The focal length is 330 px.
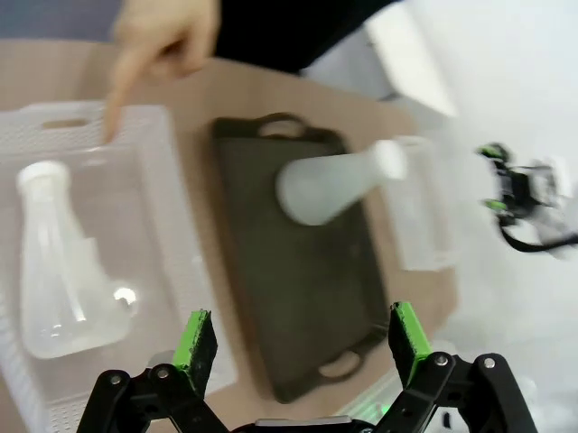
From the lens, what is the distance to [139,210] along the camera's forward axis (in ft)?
1.11

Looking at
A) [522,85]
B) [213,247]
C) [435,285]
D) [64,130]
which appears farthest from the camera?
[522,85]

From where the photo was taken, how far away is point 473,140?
1.28m

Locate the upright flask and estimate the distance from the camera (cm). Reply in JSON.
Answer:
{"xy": [330, 181], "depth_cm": 41.8}

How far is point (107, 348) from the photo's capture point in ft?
0.93

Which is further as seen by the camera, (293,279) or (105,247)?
(293,279)

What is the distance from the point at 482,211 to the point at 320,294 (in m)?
1.20

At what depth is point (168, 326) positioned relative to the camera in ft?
1.09

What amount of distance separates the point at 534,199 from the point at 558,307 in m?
1.12

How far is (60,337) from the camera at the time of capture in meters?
0.19

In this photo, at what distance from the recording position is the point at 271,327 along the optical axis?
41.9 centimetres

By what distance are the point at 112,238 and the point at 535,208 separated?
0.65 metres

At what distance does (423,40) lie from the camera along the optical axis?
51.41 inches

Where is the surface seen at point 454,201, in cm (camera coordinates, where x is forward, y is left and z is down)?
(141.4, -79.0, -9.1)

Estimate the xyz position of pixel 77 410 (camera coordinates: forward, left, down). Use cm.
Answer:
(23.8, 21.0, 18.9)

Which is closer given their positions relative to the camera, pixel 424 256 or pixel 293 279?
pixel 293 279

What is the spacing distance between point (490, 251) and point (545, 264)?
284mm

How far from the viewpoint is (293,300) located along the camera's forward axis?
0.45m
